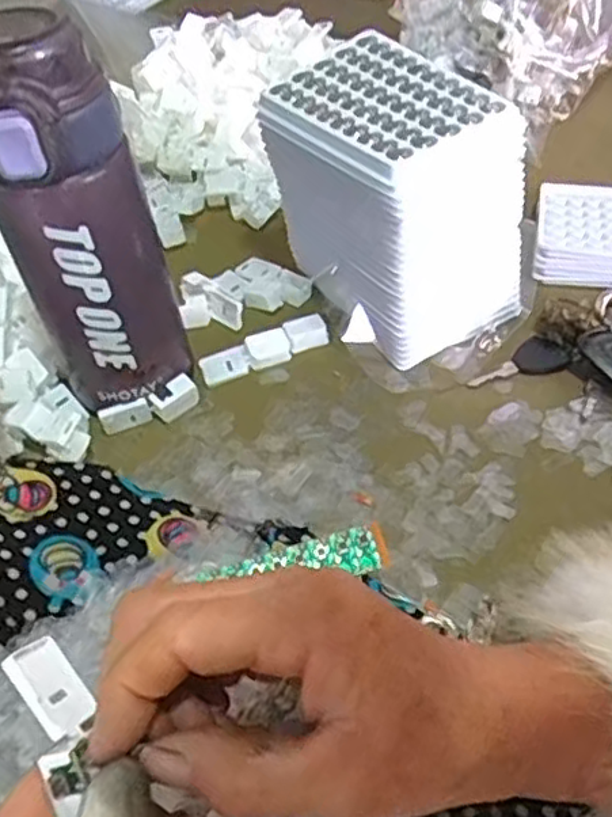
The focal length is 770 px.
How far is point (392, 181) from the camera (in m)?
0.416
